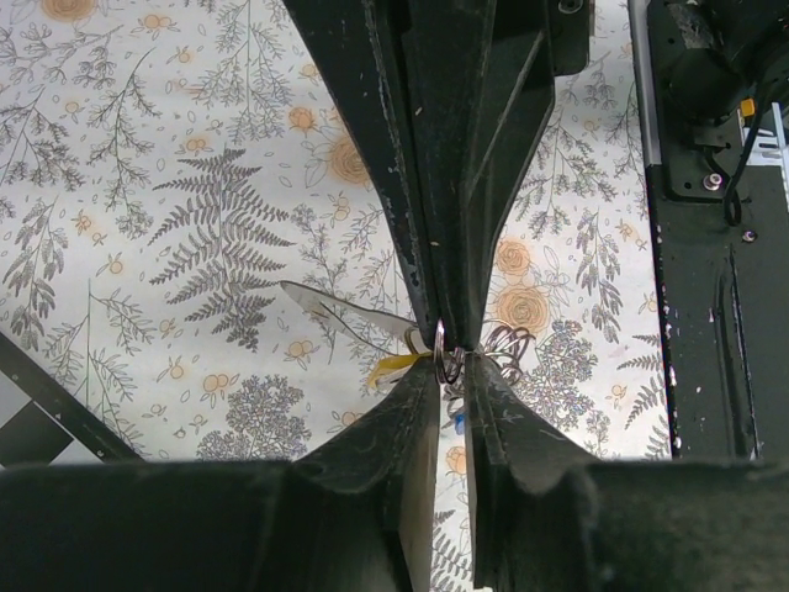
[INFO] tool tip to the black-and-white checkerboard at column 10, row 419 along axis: 0.07 m
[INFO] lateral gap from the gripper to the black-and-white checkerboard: left: 0.27 m
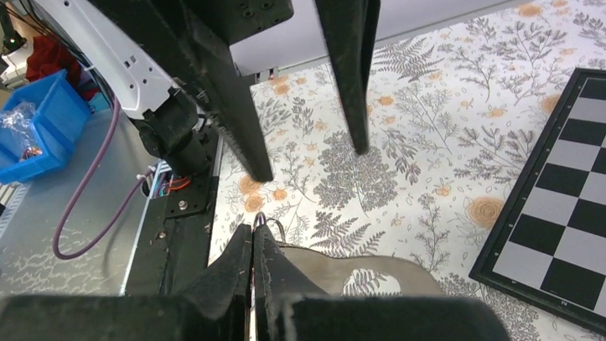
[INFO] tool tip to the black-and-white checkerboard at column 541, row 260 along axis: 0.07 m
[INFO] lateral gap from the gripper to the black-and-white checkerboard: right: 0.26 m
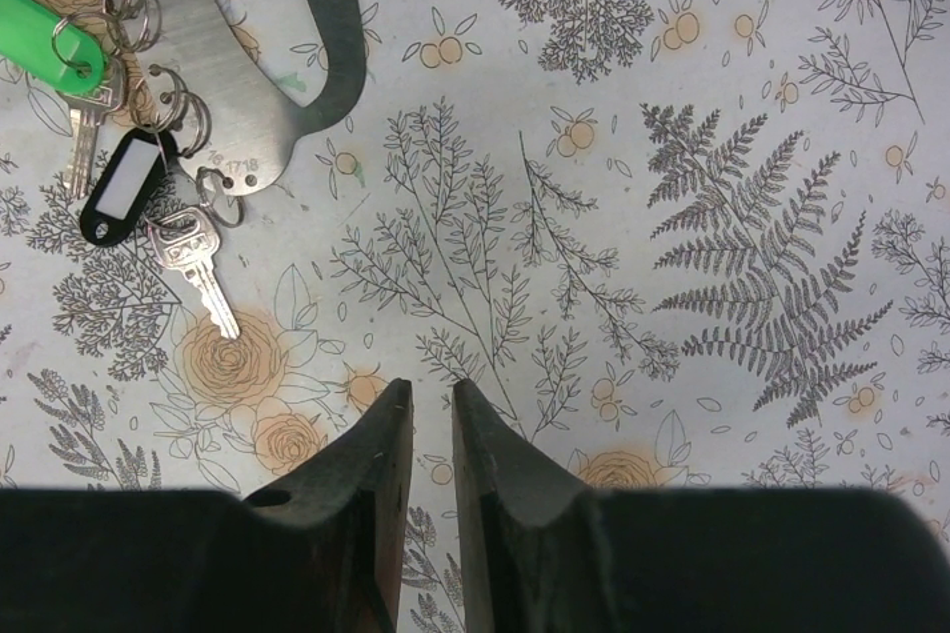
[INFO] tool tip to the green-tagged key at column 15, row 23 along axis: 0.12 m
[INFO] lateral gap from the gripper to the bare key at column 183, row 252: left: 0.10 m
